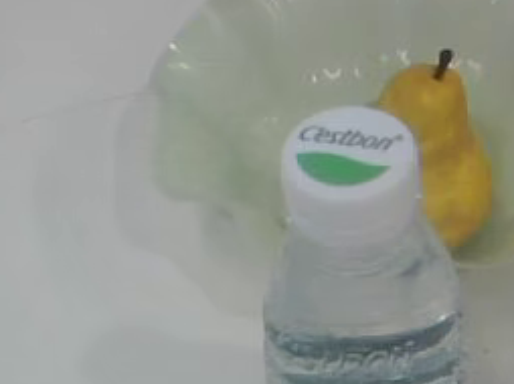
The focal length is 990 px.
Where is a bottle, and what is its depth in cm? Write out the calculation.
Location: (361, 302)
Edge pixels: (266, 338), (460, 330)
Apparent span = √((460 - 266)² + (338 - 330)²) = 194 px
Physical span ≈ 5.3 cm
Depth = focal length · physical span / apparent span = 990 · 5.3 / 194 = 27.0 cm
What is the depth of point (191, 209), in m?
0.471
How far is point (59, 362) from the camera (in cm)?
42.4
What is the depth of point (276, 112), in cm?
48.9
